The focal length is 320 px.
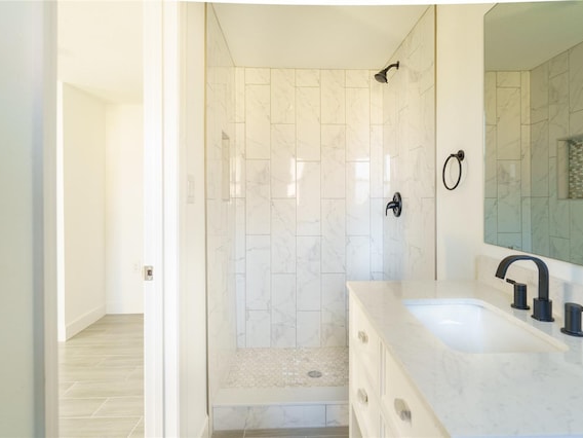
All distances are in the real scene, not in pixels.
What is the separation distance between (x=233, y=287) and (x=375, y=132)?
183cm

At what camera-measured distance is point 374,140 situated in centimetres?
286

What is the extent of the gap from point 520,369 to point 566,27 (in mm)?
1072

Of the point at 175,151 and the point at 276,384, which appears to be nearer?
the point at 175,151

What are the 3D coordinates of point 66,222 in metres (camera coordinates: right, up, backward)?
(-2.19, -0.04, -3.23)

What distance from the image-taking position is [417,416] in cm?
67

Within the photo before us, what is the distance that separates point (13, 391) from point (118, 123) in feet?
12.4

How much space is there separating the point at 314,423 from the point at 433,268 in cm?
119

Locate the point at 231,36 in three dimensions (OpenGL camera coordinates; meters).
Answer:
(-0.43, 1.30, -2.33)

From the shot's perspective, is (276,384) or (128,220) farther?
(128,220)

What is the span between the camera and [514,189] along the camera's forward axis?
1.23 metres

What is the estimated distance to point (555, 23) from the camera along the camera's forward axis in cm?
105

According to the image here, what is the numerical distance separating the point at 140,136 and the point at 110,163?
47 centimetres

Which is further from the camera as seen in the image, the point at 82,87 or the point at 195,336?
the point at 82,87

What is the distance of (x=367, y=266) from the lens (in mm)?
2887

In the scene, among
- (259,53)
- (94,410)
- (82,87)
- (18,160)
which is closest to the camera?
(18,160)

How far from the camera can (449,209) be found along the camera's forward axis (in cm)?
171

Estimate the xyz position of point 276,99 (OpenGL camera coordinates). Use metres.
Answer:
(-0.13, 1.04, -2.82)

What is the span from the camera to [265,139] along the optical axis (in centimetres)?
282

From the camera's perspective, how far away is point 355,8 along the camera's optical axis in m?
1.96

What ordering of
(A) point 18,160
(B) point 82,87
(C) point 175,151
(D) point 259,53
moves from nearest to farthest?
(A) point 18,160
(C) point 175,151
(D) point 259,53
(B) point 82,87

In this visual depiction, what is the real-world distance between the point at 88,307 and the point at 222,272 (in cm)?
217

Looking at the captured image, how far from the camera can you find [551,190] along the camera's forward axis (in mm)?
1065
